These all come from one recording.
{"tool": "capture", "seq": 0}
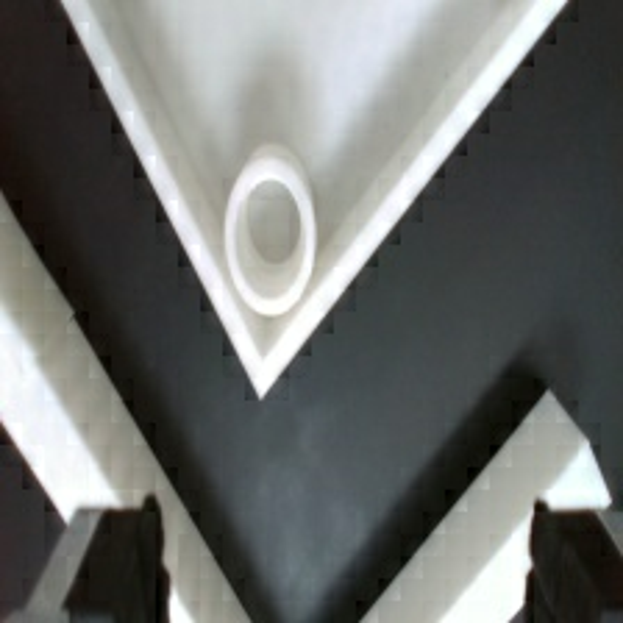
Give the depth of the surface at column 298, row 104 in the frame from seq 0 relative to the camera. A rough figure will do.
173mm.
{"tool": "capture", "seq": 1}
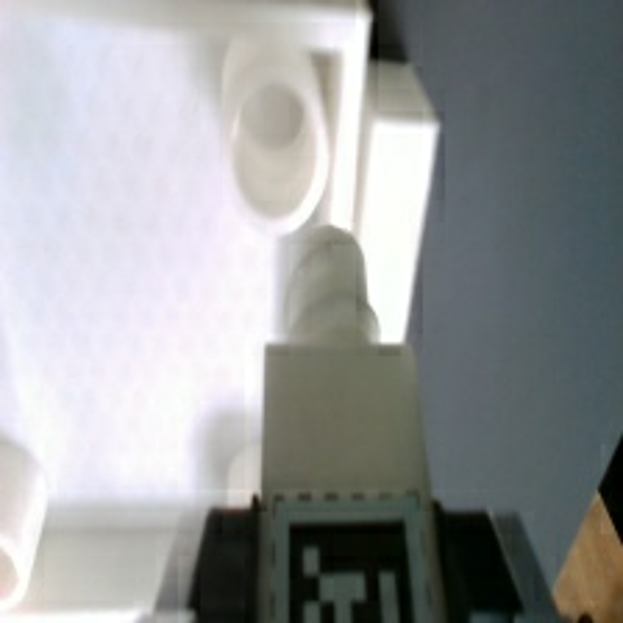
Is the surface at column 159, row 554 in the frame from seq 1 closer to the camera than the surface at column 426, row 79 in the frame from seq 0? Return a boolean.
False
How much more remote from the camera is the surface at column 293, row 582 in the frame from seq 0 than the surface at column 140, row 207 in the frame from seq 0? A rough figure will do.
32mm.
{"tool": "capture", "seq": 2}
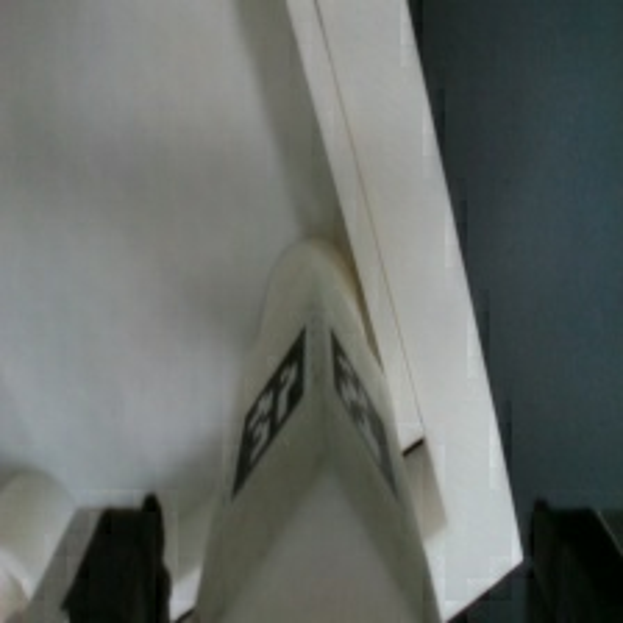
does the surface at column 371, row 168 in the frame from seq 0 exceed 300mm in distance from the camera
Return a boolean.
False
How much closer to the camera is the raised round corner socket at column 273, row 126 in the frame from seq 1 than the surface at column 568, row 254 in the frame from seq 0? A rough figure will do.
40mm.
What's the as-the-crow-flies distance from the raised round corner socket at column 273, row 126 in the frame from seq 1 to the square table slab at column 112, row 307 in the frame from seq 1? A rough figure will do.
78mm.
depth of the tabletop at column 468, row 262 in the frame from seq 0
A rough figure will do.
190mm.
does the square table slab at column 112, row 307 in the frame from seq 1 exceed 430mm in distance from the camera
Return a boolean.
False
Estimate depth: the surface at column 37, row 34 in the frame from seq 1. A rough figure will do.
136mm.
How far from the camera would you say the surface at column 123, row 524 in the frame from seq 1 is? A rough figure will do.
217mm.
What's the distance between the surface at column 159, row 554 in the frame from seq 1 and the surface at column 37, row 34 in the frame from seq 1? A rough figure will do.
137mm.
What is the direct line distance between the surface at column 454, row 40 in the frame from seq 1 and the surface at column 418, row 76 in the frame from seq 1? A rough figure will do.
14mm.
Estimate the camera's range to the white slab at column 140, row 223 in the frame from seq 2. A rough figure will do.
147mm.
